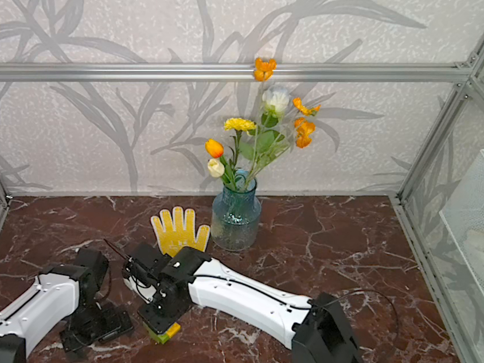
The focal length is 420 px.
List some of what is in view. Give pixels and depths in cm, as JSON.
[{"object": "artificial flower bouquet", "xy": [255, 147], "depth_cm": 96.8}, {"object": "blue glass vase", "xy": [237, 209], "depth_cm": 105.6}]
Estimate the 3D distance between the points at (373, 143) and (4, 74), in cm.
94.7
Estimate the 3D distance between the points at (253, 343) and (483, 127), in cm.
72.3
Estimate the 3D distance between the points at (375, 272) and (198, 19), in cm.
73.6
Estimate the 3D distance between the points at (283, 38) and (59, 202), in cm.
73.8
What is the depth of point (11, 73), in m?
0.954
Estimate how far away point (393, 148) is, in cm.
116.1
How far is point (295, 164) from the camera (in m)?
1.206
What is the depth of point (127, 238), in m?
1.140
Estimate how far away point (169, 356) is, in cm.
92.4
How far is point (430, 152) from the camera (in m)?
1.120
